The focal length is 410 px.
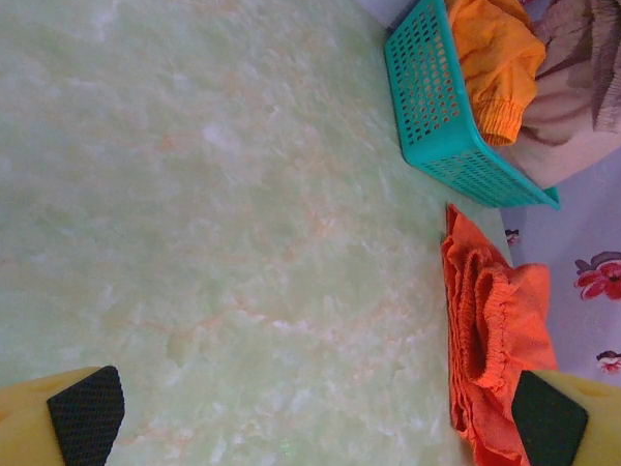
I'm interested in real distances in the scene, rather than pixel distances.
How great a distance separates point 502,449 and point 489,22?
1.600ft

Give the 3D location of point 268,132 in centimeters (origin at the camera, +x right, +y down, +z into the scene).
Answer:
(-3.6, -8.7, 35.0)

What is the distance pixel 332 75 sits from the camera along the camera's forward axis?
45.7cm

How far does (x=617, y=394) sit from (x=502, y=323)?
0.44m

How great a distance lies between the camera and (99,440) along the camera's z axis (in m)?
0.09

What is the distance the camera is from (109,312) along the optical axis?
8.48 inches

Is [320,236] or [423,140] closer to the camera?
[320,236]

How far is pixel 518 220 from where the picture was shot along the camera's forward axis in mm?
808

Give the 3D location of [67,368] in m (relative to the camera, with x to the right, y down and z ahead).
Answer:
(-0.117, 0.065, 0.194)

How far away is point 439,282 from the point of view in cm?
50.2

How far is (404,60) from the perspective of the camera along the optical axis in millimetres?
537

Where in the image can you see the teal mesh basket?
[425,92]

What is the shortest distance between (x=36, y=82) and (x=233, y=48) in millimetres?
170

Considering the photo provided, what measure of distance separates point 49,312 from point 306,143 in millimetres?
258

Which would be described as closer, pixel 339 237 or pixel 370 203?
pixel 339 237

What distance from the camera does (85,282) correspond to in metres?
0.21

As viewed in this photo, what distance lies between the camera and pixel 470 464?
0.43 meters

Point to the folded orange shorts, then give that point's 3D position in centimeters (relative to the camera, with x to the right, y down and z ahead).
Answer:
(493, 320), at (20.8, 10.0, 45.9)

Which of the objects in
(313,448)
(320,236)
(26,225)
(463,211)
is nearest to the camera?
(26,225)
